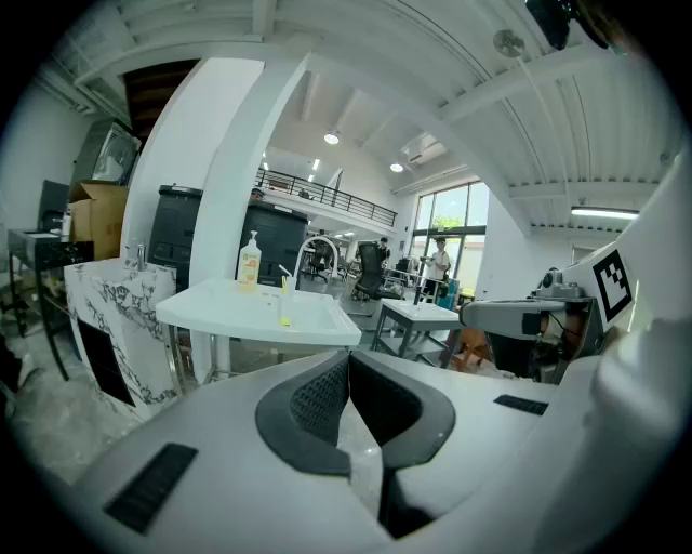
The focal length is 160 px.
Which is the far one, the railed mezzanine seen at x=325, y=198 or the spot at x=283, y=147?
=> the railed mezzanine seen at x=325, y=198
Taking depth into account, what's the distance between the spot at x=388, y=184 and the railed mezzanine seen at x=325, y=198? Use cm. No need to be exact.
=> around 291 cm
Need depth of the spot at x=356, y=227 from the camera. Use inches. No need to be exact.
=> around 268 in
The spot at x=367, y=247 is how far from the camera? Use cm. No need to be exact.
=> around 191 cm
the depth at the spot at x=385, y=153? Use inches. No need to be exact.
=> around 215 in
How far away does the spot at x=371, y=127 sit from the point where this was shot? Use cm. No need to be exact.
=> around 433 cm
